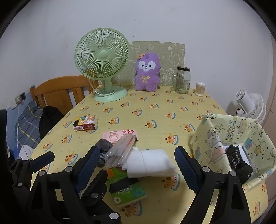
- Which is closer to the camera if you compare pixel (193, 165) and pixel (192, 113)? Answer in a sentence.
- In this photo, of pixel (193, 165) and pixel (192, 113), the one closer to the camera is pixel (193, 165).
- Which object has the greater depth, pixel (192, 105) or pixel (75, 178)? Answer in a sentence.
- Of the two, pixel (192, 105) and pixel (75, 178), the farther is pixel (192, 105).
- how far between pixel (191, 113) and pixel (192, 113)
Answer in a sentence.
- A string stretched from pixel (191, 113) to pixel (192, 113) would measure 0.005 m.
